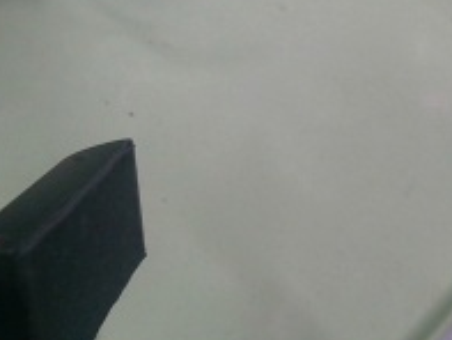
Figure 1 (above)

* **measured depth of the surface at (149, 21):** 10.8 in
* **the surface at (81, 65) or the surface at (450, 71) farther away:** the surface at (81, 65)
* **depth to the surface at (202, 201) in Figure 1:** 8.5 in
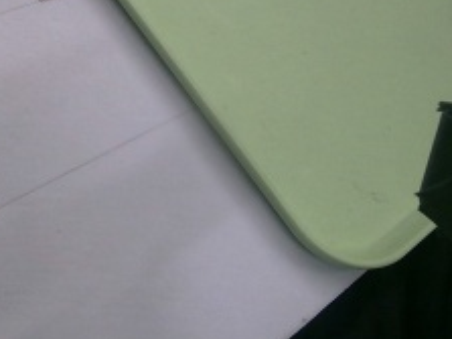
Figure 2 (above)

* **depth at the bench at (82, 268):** 6.6 in
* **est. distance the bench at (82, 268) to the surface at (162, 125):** 3.0 in
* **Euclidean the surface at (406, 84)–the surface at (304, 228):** 4.8 in
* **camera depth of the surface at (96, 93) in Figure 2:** 7.9 in
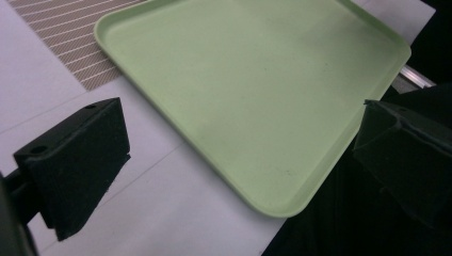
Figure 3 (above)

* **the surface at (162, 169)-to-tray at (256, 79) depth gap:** 2.8 in
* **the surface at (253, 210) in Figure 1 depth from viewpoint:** 8.2 in
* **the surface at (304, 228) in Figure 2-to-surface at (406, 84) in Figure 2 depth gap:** 2.6 in
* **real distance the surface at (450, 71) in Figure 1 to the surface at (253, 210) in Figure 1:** 4.7 in
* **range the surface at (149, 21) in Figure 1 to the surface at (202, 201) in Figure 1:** 4.5 in
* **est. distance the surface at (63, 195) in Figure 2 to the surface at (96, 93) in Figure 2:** 2.1 in
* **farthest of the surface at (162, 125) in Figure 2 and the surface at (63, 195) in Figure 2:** the surface at (162, 125) in Figure 2
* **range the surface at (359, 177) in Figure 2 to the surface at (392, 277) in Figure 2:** 1.9 in
